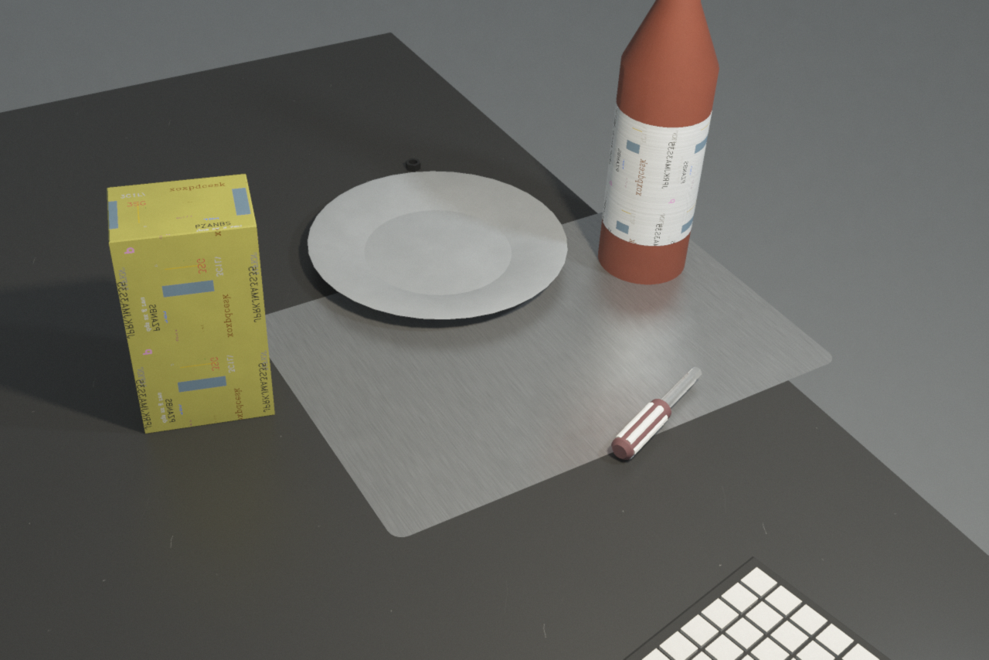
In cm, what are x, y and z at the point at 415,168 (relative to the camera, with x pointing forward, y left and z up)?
(113.8, 7.5, 15.3)

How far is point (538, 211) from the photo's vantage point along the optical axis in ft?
3.506

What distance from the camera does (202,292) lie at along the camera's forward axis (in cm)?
78.8

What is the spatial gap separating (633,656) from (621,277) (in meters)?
0.394

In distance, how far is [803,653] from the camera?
2.318ft

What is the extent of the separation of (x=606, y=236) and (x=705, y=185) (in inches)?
54.74

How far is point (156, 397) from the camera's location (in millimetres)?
832

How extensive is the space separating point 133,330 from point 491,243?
0.354 m

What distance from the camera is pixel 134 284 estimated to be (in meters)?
0.770

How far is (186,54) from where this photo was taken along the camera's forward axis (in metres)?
2.692

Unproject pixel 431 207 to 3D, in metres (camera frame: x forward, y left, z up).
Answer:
(1.084, 0.057, 0.111)

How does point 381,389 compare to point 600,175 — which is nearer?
point 381,389

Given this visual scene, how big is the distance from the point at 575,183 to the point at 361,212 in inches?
51.75

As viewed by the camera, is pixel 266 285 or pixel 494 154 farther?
pixel 494 154

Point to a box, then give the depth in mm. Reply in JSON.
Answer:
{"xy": [192, 300], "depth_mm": 789}

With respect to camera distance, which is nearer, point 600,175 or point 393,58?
point 393,58

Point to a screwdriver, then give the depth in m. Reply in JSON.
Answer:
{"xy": [650, 419], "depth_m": 0.857}

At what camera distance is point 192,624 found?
725 millimetres

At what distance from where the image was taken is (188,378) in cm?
82.9
